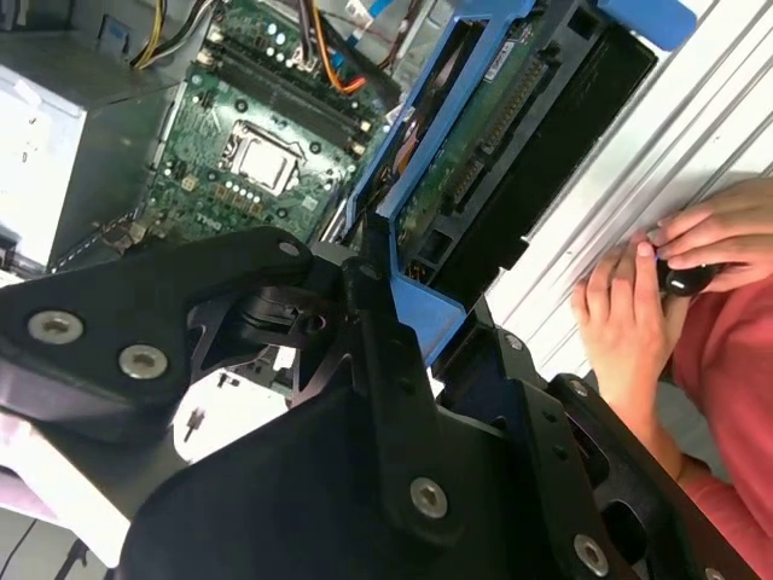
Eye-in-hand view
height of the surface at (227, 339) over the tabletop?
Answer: 0.383 metres
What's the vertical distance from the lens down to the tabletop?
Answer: 0.470 metres
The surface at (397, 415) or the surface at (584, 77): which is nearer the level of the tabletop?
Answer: the surface at (584, 77)
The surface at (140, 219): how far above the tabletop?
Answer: 0.015 metres
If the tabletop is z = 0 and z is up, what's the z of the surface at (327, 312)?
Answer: 0.372 metres
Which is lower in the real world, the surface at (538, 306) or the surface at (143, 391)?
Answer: the surface at (538, 306)
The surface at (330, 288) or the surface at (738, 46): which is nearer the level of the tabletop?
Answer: the surface at (738, 46)
